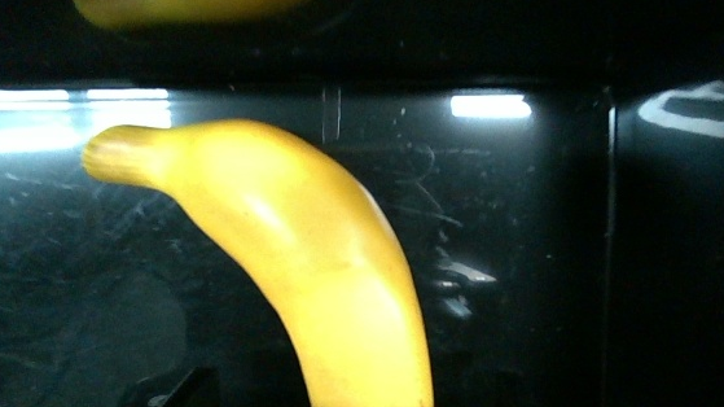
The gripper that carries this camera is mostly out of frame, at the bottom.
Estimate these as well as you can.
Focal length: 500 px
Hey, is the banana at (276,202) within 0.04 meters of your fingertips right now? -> Nope.
